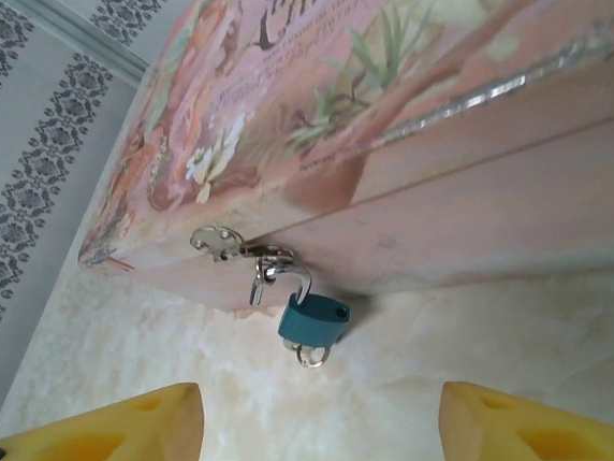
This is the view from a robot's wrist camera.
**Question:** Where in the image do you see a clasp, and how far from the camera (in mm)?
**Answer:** (217, 241), 137 mm

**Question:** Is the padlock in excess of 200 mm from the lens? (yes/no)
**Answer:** no

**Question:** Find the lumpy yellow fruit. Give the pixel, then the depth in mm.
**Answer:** not in the image

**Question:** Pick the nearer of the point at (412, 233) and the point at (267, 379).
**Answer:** the point at (412, 233)

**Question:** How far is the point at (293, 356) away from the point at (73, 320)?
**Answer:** 385 mm

